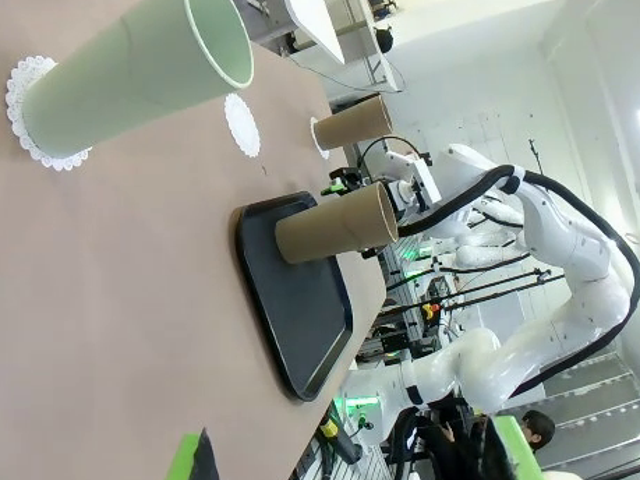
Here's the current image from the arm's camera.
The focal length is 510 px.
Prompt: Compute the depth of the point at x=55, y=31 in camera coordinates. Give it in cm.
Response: 36.4 centimetres

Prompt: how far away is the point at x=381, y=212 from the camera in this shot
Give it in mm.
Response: 641 millimetres

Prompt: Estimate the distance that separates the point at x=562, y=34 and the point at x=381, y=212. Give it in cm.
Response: 451.8 centimetres

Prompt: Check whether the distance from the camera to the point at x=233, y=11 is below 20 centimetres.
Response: Nope

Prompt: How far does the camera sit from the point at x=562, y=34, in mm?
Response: 4109 millimetres

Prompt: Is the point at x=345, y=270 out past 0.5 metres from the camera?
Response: Yep

